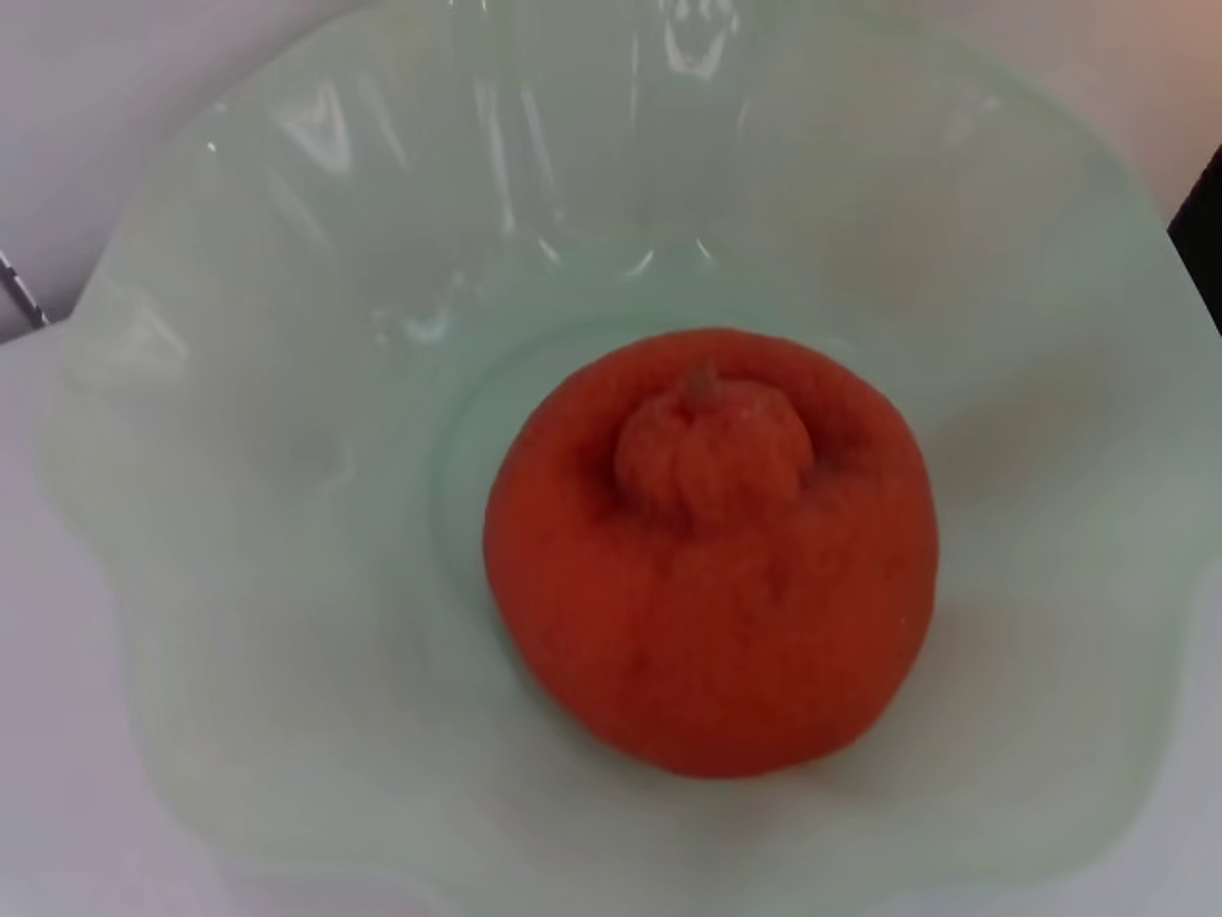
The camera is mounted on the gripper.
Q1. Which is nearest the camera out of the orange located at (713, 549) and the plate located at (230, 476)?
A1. the orange

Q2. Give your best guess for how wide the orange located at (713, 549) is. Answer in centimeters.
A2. around 8.2 centimeters

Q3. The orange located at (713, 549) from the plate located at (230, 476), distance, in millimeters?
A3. around 107 millimeters

